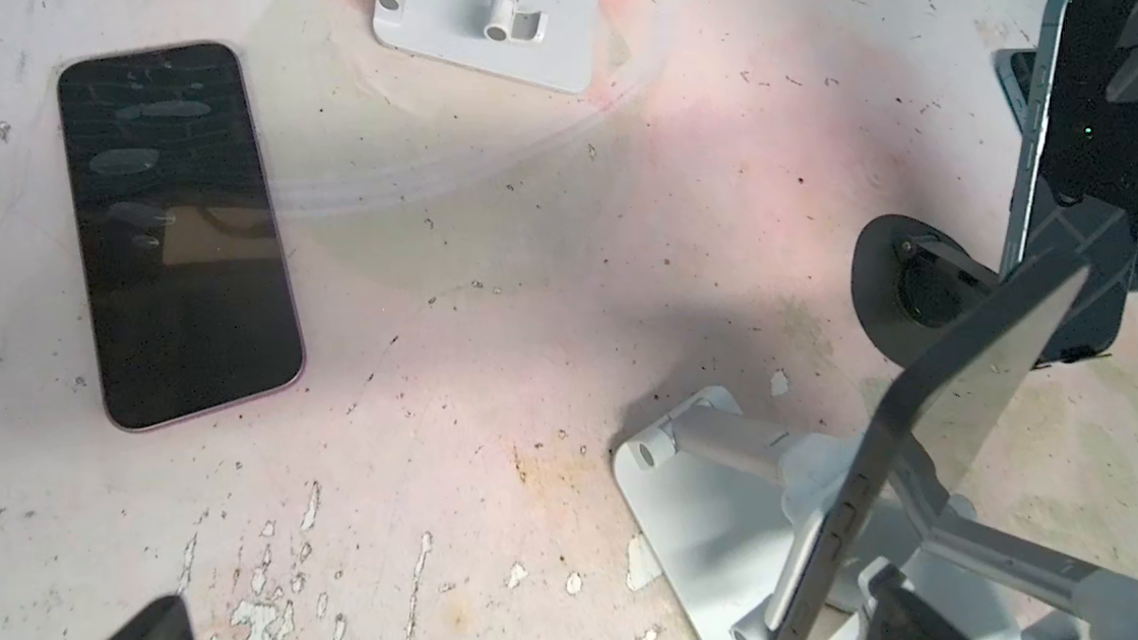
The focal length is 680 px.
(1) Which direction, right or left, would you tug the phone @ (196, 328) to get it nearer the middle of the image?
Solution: right
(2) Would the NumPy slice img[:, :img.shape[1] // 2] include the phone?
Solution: yes
